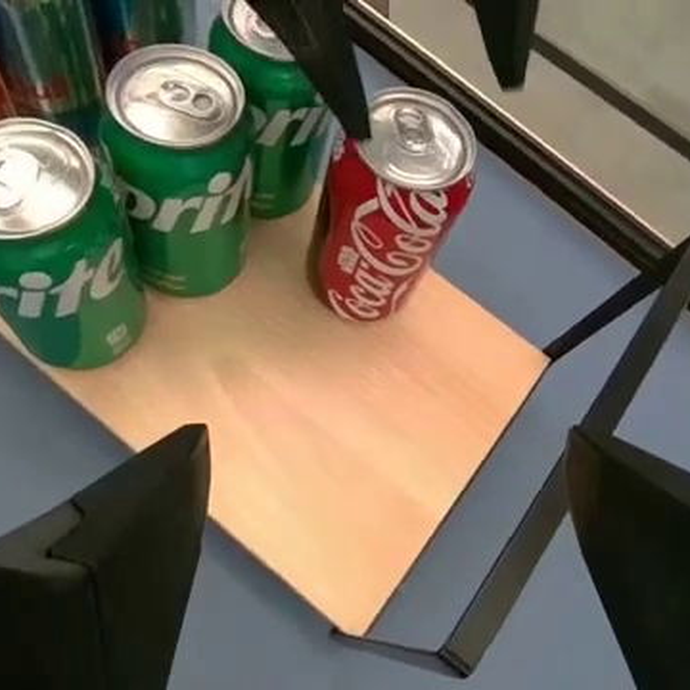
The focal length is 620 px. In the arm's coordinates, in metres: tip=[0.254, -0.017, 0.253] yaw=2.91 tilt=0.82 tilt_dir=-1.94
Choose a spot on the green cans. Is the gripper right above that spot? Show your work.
Green cans: pixel (177, 192)
Going straight down, the gripper lands at: (295, 574)
Offset right in the picture ≈ -0.063 m
Offset up in the picture ≈ 0.140 m
Picture right, in the arm's axes = (cos(yaw), sin(yaw)) = (cos(2.91), sin(2.91)) = (-0.973, 0.230)
Picture up, in the arm's axes = (-sin(yaw), cos(yaw)) = (-0.230, -0.973)
Move = offset right · picture right + offset up · picture up = -0.063 · (-0.973, 0.230) + 0.140 · (-0.230, -0.973) = (0.029, -0.151) m
Target = tip + move = (0.254, -0.017) + (0.029, -0.151) = (0.283, -0.168) m
Distance to move = √(0.029² + (-0.151)²) = 0.154 m
Lined up (within 0.02 m)? 0.154 ≥ 0.02, so no
